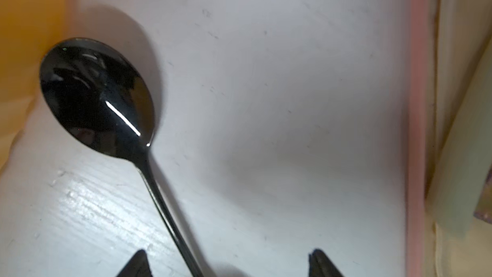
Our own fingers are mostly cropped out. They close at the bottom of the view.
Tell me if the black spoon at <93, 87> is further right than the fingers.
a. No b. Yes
a
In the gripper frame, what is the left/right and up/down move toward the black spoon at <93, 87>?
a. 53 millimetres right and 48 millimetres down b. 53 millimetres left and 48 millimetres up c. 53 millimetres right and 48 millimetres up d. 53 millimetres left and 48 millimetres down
b
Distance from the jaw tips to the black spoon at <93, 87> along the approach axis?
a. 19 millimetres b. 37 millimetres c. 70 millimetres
b
